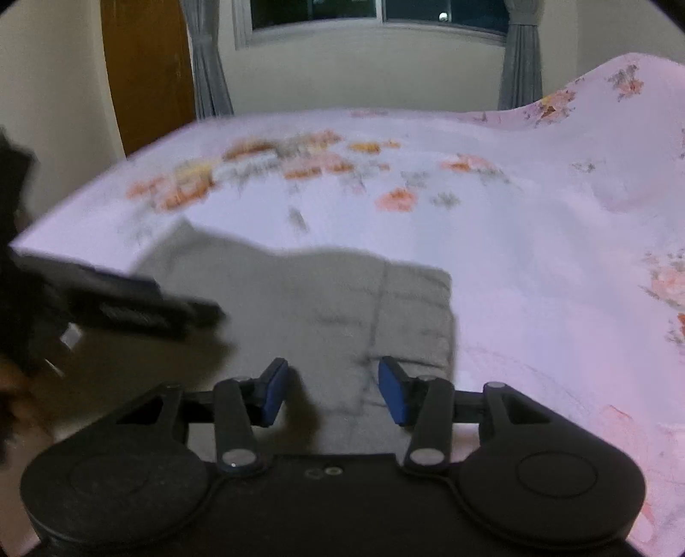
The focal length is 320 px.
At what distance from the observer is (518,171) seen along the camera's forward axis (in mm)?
469

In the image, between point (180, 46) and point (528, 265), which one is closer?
point (528, 265)

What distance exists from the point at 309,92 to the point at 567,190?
167.2 centimetres

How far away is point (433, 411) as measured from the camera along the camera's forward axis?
7.5 centimetres

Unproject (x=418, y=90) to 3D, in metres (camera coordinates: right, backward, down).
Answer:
(0.460, -1.508, -1.143)

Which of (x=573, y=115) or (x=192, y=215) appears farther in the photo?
(x=573, y=115)

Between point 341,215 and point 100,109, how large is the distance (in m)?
2.637

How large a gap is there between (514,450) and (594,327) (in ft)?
0.829

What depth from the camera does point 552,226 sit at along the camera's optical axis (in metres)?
0.337

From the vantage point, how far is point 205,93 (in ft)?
5.117

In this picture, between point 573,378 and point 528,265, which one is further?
point 528,265

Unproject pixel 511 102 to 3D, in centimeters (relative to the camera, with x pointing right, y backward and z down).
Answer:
(96.2, -134.1, -104.5)

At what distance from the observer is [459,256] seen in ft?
0.997

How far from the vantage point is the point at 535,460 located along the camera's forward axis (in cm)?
4.9

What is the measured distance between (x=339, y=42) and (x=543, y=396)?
1949 millimetres

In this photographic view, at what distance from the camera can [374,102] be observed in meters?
1.603

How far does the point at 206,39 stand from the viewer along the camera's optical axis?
1.341 metres

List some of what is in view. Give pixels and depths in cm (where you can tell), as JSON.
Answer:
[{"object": "wooden door", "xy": [145, 72], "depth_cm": 156.3}, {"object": "pants", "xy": [342, 300]}, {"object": "window", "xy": [377, 13]}]
